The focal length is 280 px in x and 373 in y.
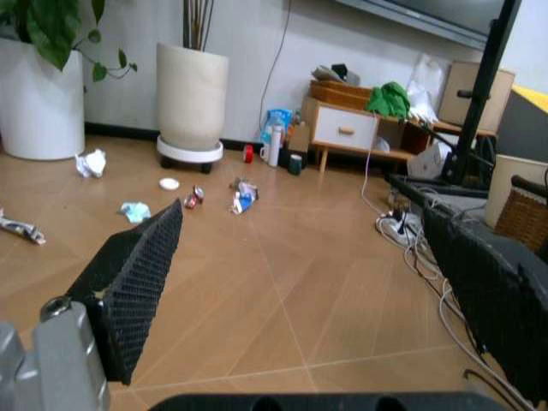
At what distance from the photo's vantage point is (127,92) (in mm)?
1801

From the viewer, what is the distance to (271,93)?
6.645 ft

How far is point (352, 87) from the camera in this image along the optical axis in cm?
187.7

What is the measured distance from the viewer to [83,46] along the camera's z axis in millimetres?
1666

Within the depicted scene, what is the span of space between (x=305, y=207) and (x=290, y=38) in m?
1.039

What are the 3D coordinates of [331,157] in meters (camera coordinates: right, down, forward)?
(0.505, -0.319, 2.338)

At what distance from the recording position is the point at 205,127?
1.503 meters

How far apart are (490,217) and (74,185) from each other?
193.6 cm

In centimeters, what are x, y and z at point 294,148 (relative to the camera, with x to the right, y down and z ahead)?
(15.8, -30.4, 190.8)

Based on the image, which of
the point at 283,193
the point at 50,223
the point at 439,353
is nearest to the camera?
the point at 439,353

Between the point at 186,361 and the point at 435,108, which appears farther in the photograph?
the point at 435,108

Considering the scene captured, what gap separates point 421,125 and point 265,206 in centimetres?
100.9

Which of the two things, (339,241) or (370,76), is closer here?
(339,241)

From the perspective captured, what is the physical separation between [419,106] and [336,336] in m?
2.011

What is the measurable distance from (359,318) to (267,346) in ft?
1.027

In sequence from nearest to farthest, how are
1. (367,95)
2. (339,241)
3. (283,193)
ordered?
(339,241), (283,193), (367,95)

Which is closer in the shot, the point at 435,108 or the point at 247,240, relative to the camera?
the point at 247,240

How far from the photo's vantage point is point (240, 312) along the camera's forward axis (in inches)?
30.59

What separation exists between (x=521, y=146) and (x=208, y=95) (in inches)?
94.61

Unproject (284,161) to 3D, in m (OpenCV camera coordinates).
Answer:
(0.087, -0.239, 1.916)

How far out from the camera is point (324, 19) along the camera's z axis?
1.979m

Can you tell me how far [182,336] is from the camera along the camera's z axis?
0.682m

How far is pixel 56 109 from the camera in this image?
1.315 metres
